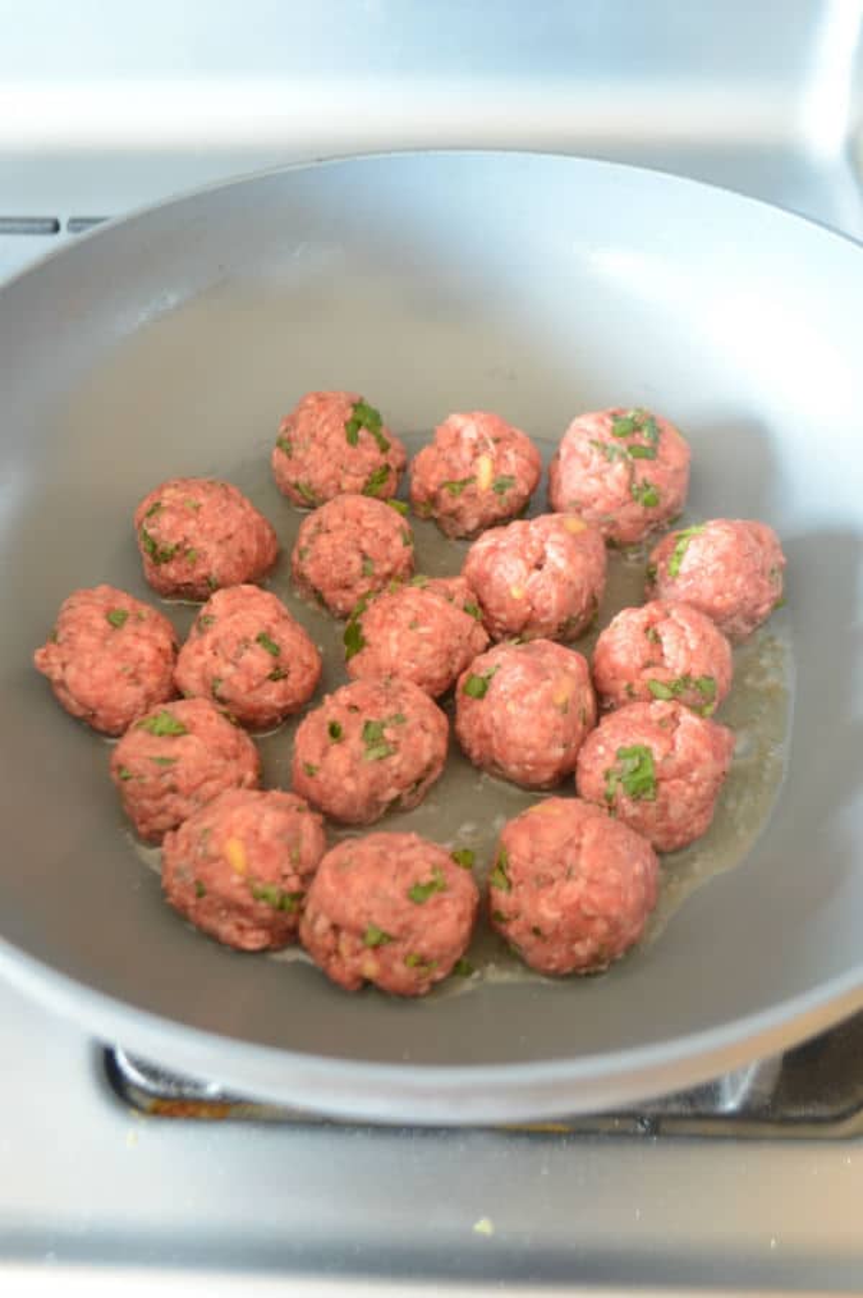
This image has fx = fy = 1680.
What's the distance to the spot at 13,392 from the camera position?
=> 459 millimeters
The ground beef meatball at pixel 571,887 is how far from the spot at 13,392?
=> 207 millimeters
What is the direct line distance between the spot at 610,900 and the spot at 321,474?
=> 158 millimeters
